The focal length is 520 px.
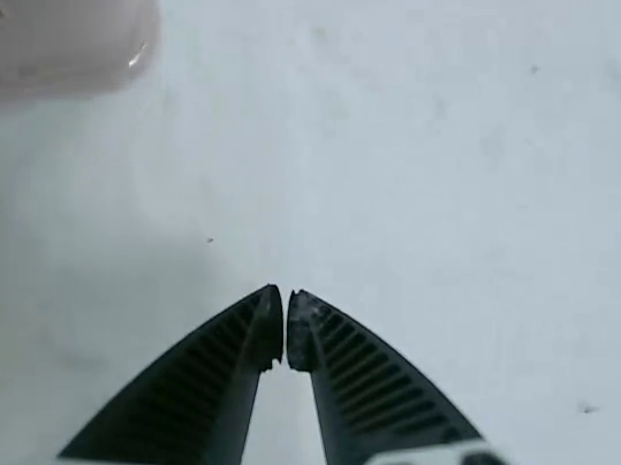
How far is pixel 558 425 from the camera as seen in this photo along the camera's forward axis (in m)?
0.20

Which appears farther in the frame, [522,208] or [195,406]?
[522,208]

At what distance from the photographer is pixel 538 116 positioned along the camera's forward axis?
0.20 m

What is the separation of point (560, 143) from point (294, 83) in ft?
0.35

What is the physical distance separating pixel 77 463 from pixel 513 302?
0.16 m

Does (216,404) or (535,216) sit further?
(535,216)

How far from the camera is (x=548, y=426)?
0.20m

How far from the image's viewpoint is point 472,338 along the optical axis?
0.633 ft

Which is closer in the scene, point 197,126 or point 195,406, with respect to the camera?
point 195,406

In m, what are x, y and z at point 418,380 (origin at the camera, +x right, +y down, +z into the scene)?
(0.021, 0.029, 0.102)

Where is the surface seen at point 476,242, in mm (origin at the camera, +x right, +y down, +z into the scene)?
(61, 4, 194)

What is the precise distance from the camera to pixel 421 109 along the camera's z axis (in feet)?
0.62

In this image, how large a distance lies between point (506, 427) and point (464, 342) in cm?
3.8

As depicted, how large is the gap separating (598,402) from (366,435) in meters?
0.16

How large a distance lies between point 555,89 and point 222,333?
0.16 metres

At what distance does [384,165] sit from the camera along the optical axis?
0.19 meters

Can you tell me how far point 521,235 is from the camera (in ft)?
0.65

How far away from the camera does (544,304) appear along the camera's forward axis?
20.0cm

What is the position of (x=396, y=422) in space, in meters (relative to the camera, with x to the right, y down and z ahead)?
(0.015, 0.034, 0.092)

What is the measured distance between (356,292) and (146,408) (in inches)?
4.00

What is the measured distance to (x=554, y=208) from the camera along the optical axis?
20.1 cm
